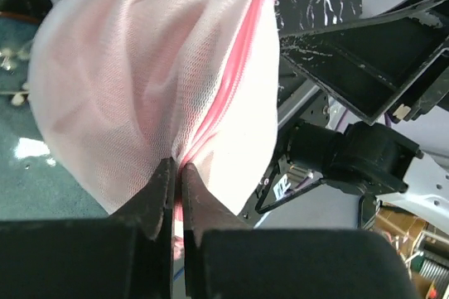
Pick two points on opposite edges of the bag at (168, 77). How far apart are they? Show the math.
Actual size ≈ 12.8 cm
Opposite edges: (28, 77), (277, 78)
Size in the image = √((277 − 28)² + (78 − 77)²) = 249 px
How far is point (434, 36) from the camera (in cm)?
17.4
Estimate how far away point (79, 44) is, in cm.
15.5
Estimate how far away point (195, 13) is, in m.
0.145
